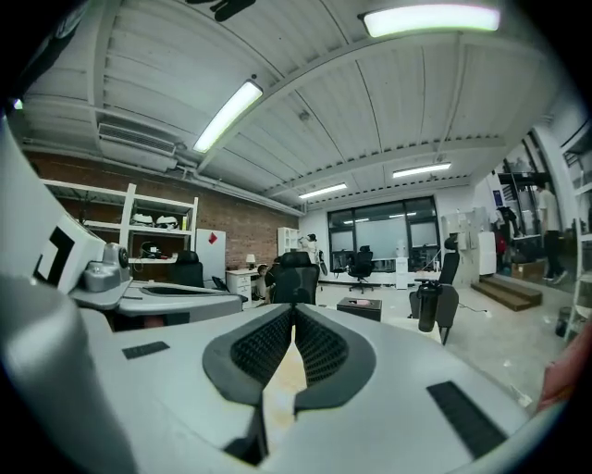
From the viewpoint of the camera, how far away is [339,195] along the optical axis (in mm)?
4453

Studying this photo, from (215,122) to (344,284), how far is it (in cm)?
489.1

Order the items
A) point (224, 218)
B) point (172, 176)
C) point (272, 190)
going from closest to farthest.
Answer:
point (172, 176) → point (224, 218) → point (272, 190)

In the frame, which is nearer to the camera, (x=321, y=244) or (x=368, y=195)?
(x=368, y=195)

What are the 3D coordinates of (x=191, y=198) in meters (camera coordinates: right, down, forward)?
(-2.169, -0.779, 2.481)

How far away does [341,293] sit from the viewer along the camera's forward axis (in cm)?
342.9

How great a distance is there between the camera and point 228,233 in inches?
123.62

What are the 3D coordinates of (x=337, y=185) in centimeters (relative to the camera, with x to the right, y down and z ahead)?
(94.5, -113.0, 297.8)

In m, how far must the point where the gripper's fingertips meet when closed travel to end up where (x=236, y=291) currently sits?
2.950

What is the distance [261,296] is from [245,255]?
1.113 m

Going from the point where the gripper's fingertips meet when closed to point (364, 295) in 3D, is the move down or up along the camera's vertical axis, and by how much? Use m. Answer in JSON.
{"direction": "down", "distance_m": 1.405}

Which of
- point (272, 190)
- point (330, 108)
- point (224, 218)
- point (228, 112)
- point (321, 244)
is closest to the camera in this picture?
point (228, 112)

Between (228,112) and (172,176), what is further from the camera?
(172,176)

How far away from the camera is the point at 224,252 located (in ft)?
7.824

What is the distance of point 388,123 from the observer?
5.018ft

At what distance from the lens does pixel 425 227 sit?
326.0 cm

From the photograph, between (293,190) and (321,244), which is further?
(321,244)

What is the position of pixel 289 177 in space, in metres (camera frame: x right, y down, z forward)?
(-0.125, -1.439, 3.286)

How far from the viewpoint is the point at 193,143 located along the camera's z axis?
1757mm

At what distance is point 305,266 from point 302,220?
404.4 cm

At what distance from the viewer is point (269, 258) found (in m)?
4.105

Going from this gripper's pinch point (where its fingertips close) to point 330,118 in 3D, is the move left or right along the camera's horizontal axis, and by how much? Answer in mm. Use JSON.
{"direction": "right", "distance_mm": 511}

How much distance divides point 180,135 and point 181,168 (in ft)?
2.074

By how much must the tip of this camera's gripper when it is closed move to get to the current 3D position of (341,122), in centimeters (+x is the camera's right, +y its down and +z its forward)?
(69.0, -170.9, 155.9)

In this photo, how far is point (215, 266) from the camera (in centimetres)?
222.4

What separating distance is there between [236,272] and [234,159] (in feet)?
7.624

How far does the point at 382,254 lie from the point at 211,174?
5206mm
